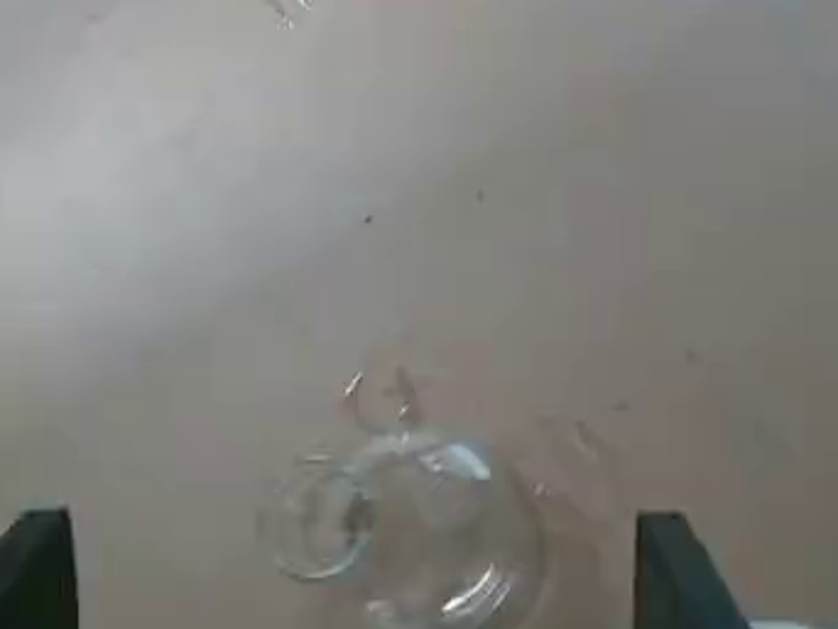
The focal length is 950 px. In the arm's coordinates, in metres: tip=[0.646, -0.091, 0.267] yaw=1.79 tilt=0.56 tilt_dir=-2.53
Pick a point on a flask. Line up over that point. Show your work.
Flask: pixel (442, 539)
Where the gripper would land: (546, 560)
Offset right in the picture ≈ -0.044 m
Offset up in the picture ≈ 0.009 m
Picture right, in the arm's axes = (cos(yaw), sin(yaw)) = (cos(1.79), sin(1.79)) = (-0.217, 0.976)
Picture up, in the arm's axes = (-sin(yaw), cos(yaw)) = (-0.976, -0.217)
Move = offset right × picture right + offset up × picture up = -0.044 × (-0.217, 0.976) + 0.009 × (-0.976, -0.217) = (0.001, -0.045) m
New position = tip + move = (0.646, -0.091) + (0.001, -0.045) = (0.647, -0.136) m
Distance to move = √(0.001² + (-0.045)²) = 0.045 m
Lined up before the move (within 0.02 m)? 0.045 ≥ 0.02, so no
